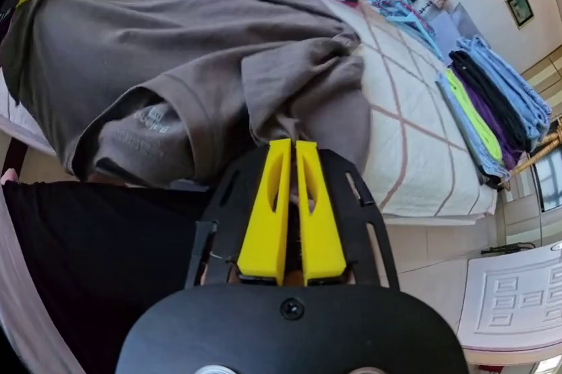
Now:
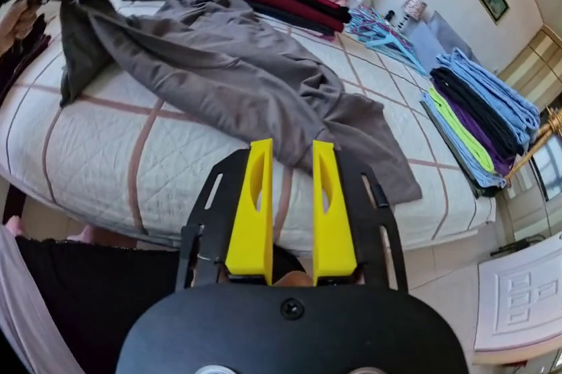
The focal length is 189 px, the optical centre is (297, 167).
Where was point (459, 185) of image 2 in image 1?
[466, 167]
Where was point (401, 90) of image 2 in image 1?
[418, 66]
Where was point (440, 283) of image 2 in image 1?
[429, 271]
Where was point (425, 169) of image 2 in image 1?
[436, 142]
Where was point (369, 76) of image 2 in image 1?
[388, 46]
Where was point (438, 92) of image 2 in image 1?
[454, 74]
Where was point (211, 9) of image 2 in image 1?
out of view
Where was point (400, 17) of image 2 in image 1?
[423, 3]
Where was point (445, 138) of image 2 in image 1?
[456, 120]
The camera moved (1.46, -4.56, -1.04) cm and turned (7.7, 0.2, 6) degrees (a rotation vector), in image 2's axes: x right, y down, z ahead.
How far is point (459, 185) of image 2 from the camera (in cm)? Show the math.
In image 1: (466, 167)
Lens distortion: too large to triangulate
Depth by eye ≈ 41.9 cm
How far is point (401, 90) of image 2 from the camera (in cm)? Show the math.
In image 1: (418, 66)
Lens distortion: too large to triangulate
Depth by eye ≈ 56.6 cm
